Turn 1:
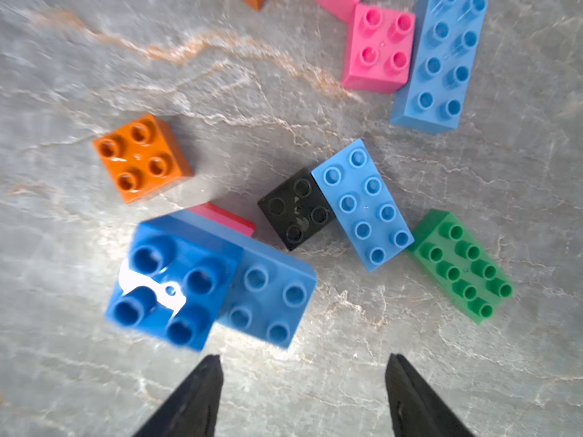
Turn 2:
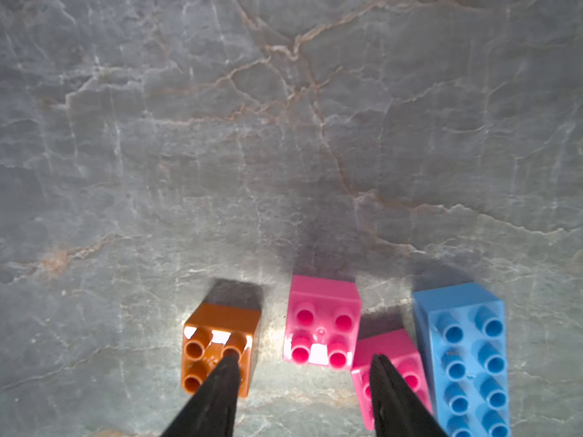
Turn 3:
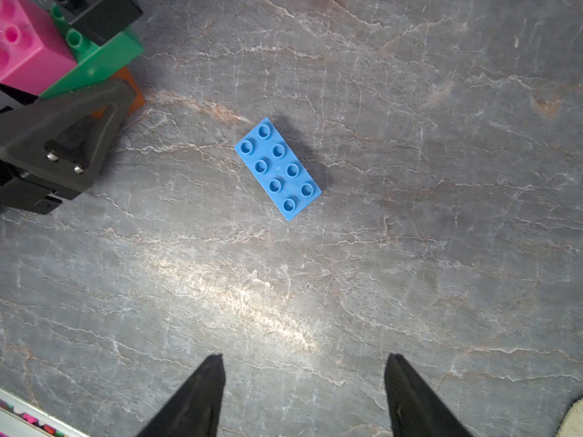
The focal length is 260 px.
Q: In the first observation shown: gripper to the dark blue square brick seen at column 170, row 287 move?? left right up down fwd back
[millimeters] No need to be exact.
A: Left by 44 mm / up by 33 mm / forward by 4 mm.
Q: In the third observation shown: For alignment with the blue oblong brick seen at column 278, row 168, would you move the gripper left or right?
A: Left.
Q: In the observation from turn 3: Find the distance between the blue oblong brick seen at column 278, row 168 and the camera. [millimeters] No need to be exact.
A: 184 mm.
